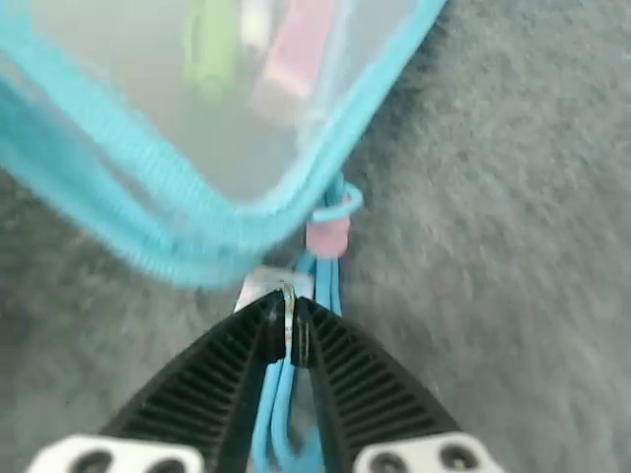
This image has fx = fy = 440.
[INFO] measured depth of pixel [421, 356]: 18.6 cm
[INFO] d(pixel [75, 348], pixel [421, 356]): 13.3 cm
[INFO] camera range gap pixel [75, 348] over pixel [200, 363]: 6.0 cm
